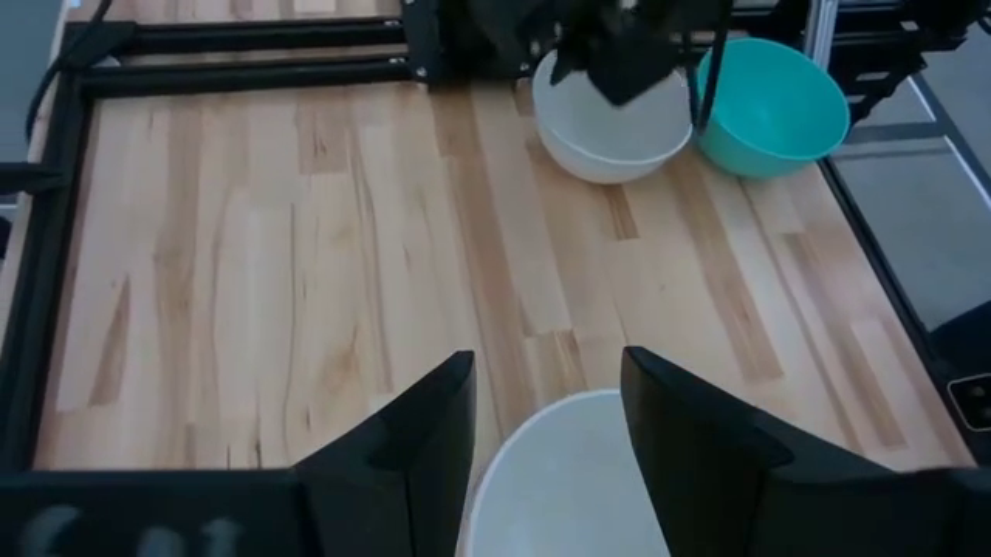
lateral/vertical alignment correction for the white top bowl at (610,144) 0.099m right / 0.015m up
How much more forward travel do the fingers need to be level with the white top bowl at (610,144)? 0.423m
